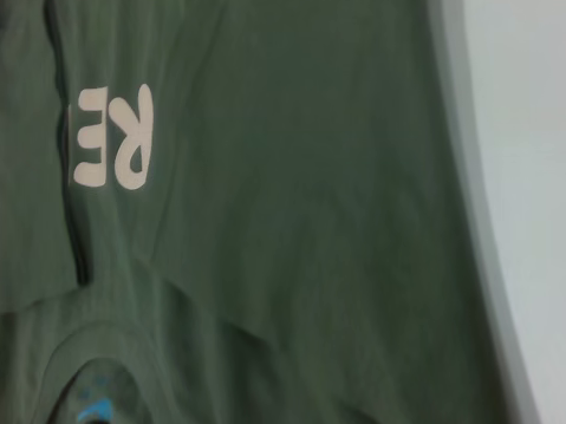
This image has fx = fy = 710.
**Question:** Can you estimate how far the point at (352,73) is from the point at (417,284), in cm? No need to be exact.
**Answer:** 8

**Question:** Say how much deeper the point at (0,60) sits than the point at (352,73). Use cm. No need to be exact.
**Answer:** 23

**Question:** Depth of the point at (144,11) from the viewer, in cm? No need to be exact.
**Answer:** 36

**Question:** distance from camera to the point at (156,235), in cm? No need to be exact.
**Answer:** 33

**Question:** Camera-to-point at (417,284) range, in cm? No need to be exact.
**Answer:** 23

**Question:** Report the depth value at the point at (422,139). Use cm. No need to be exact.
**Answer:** 23

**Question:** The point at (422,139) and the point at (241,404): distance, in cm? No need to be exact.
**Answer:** 13

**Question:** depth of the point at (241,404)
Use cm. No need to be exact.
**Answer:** 28

